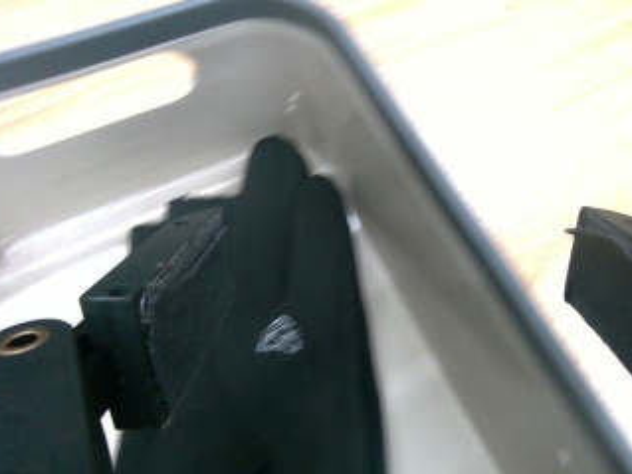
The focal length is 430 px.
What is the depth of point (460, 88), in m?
0.267
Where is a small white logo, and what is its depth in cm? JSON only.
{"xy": [282, 338], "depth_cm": 19.0}
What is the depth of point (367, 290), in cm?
20.8
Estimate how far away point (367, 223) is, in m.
0.210
